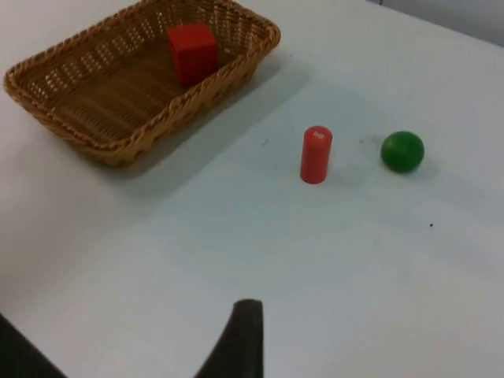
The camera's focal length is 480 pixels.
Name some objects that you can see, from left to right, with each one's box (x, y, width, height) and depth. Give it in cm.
brown wicker basket: [4, 0, 276, 166]; 60.5 cm
red cube: [168, 23, 50, 61]; 56.7 cm
red cylinder: [300, 126, 32, 58]; 47.4 cm
green ball: [381, 132, 43, 41]; 50.4 cm

